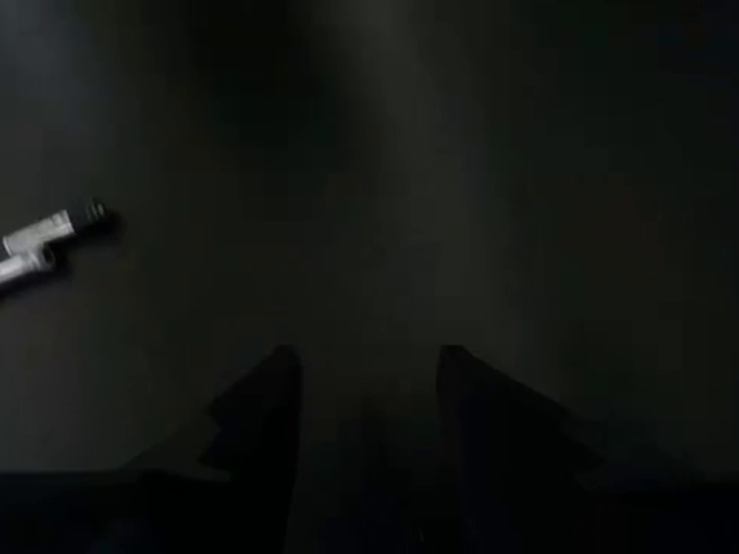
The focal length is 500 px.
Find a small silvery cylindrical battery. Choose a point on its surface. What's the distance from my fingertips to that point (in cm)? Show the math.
Where the fingertips would meet: at (362, 368), depth: about 11.0 cm
Small silvery cylindrical battery: at (68, 222), depth: about 19.4 cm
Ahead = object depth - fingertip depth = 19.4 - 11.0 = 8.4 cm
Right of the fingertips: about -10.7 cm
Down from the fingertips: about -4.2 cm
Total distance = sqrt(ahead^2 + right^2 + down^2) = sqrt(8.4^2 + (-10.7)^2 + (-4.2)^2) = 14.2 cm
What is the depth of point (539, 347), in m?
0.147
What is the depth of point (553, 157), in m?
0.162
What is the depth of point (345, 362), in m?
0.160
